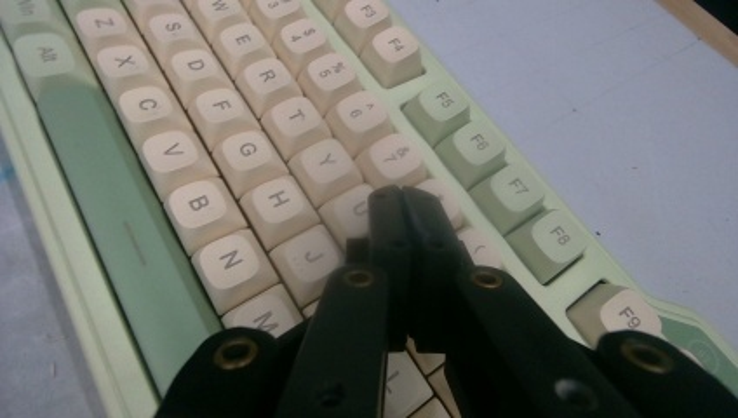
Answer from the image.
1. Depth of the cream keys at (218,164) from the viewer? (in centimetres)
~11.4 centimeters
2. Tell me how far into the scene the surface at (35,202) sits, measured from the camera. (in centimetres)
~10.4 centimeters
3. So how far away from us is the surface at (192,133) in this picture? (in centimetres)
~11.5 centimeters
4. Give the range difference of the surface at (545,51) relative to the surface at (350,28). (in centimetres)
~7.7 centimeters
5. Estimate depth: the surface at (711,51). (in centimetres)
~25.7 centimeters
